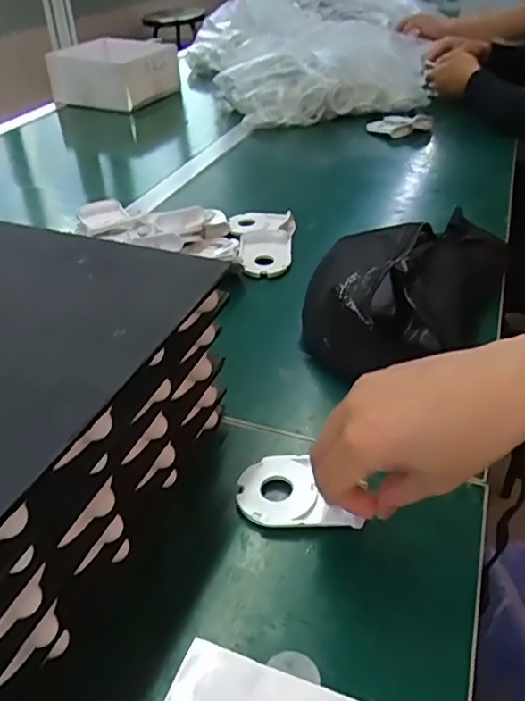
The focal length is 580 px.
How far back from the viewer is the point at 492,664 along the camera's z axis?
34.29 inches

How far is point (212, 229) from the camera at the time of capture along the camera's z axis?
714mm

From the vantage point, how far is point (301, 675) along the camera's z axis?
294 millimetres

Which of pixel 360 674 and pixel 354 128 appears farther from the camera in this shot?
pixel 354 128

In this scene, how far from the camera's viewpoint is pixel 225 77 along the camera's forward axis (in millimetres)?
1310

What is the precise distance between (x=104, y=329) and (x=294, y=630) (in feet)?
0.637

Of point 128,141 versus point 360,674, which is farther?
point 128,141

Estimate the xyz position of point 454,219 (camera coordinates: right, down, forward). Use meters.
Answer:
(0.221, -0.151, 0.665)

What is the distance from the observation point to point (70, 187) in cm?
154.4

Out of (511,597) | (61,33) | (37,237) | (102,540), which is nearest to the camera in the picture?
(102,540)

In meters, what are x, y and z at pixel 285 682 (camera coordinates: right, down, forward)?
(0.012, 0.169, 0.291)

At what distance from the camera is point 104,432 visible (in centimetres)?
27.4

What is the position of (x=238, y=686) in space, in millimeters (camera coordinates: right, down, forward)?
(-12, 169, 289)

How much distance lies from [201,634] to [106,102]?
126.0 centimetres

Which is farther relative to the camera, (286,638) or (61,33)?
(61,33)

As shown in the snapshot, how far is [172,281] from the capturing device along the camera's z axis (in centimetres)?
35.2

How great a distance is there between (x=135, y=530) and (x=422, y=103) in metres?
1.345

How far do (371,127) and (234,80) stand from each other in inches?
12.55

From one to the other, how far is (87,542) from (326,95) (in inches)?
43.48

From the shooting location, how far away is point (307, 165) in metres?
1.157

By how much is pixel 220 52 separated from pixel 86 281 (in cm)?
150.4

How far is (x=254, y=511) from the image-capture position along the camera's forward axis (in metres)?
0.370

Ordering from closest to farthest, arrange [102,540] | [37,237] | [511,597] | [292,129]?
[102,540]
[37,237]
[511,597]
[292,129]
